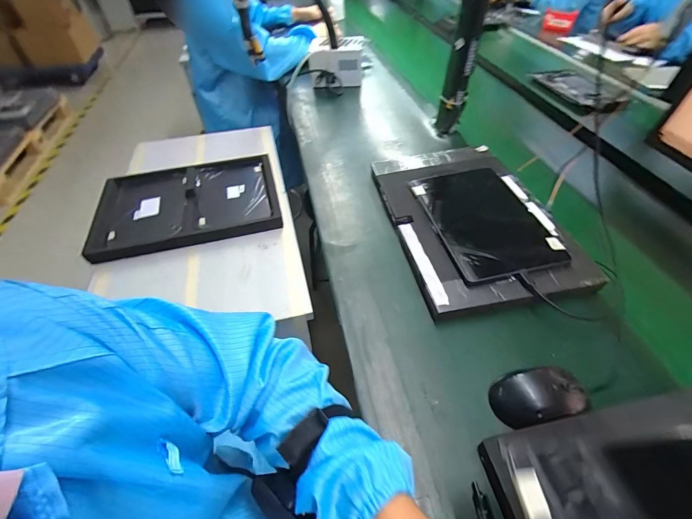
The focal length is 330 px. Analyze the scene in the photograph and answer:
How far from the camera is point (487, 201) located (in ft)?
1.91

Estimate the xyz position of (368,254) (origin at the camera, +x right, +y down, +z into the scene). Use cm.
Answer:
(3.8, -0.9, 56.9)

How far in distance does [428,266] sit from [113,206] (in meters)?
0.75

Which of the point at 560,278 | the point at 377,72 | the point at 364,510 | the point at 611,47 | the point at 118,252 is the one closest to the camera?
the point at 364,510

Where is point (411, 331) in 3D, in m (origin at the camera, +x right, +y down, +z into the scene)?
(0.092, 0.100, 0.465)

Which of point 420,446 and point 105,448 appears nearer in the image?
point 105,448

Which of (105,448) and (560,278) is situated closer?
(105,448)

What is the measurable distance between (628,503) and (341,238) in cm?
61.4

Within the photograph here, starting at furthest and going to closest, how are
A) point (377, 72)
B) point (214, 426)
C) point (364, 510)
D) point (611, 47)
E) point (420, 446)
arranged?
point (611, 47), point (377, 72), point (420, 446), point (214, 426), point (364, 510)

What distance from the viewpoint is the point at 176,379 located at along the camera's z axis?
270mm

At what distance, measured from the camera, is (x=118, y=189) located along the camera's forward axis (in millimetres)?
841

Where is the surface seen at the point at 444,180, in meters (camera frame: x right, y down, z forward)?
(0.184, -0.147, 0.623)

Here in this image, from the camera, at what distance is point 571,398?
0.38m

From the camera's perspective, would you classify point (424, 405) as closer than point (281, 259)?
Yes

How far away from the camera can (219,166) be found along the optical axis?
89.4 centimetres

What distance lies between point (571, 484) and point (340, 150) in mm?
820

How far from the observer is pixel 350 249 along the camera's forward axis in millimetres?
576

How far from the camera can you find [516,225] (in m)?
0.54

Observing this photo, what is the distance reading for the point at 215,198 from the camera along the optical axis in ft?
2.82

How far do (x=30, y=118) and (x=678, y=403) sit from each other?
2641mm

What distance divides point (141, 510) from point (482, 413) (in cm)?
34.3

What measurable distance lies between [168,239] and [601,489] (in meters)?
0.93

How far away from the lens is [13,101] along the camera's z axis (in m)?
1.96
